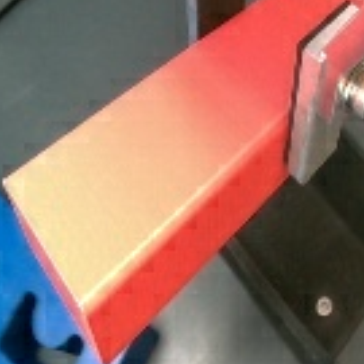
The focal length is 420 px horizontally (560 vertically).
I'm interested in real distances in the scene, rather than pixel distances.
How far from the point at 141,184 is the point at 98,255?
20mm

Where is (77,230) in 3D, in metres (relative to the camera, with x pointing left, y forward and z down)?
(0.026, 0.111, 0.009)

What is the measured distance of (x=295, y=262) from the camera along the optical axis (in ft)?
0.965

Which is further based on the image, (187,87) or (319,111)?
(187,87)

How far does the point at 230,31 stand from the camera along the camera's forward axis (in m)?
0.152

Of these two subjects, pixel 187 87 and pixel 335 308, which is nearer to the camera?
pixel 187 87

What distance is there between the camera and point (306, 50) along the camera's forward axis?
0.359 feet

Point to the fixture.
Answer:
[327, 292]

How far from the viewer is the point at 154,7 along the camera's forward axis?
0.395 m

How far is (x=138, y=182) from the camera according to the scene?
0.119 meters

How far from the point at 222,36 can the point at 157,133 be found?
1.66 inches

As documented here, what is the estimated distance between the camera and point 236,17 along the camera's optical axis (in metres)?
0.156

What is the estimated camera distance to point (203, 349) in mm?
297

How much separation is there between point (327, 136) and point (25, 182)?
0.088 metres

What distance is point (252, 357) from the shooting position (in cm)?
28.9

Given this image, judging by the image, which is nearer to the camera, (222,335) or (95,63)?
(222,335)

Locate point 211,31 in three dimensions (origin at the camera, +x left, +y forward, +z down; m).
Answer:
(-0.011, 0.154, -0.041)

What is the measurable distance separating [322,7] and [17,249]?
0.225 metres
